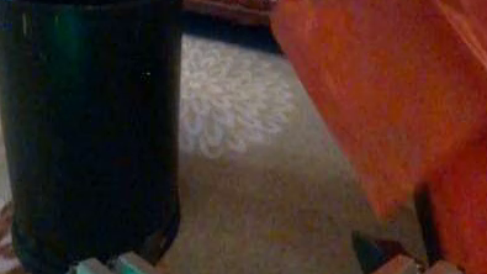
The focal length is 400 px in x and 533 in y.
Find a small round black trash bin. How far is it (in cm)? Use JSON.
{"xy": [85, 22], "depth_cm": 37.6}
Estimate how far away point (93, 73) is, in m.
0.397
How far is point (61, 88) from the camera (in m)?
0.395
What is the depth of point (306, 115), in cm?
84.7
